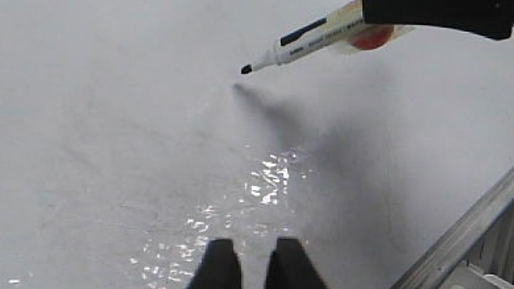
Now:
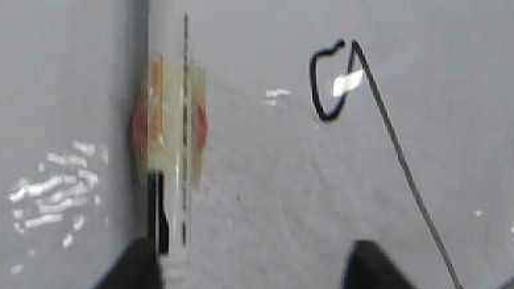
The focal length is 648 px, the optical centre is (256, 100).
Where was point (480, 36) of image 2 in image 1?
[346, 72]
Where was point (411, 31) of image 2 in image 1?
[292, 75]
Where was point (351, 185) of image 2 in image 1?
[271, 199]
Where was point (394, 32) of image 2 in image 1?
[278, 77]
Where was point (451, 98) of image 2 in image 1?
[335, 122]
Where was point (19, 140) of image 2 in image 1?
out of view
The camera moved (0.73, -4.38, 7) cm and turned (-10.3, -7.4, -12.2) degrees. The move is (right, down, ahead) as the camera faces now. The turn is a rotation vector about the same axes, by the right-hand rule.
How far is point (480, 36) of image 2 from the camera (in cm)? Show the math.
Match in image 1: (346, 72)
Lens distortion: small
Without the rotation = (346, 72) rotated by (10.3, 7.4, 12.2) degrees = (453, -18)
Shift in y = -18 - 36 = -54 px
Pixels from centre = -18 - 100 = -118 px
Depth = (focal length * move down - pixels from centre * move ahead) / shift = (648 * (-4.38) - (-118) * 7) / (-54) = (-2838.24 - (-826)) / (-54) = -2012.24 / (-54) = 37.3 cm
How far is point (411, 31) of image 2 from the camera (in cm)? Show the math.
Match in image 1: (292, 75)
Lens distortion: small
Without the rotation = (292, 75) rotated by (10.3, 7.4, 12.2) degrees = (396, -27)
Shift in y = -27 - 31 = -58 px
Pixels from centre = -27 - 100 = -127 px
Depth = (focal length * move down - pixels from centre * move ahead) / shift = (648 * (-4.38) - (-127) * 7) / (-58) = (-2838.24 - (-889)) / (-58) = -1949.24 / (-58) = 33.6 cm
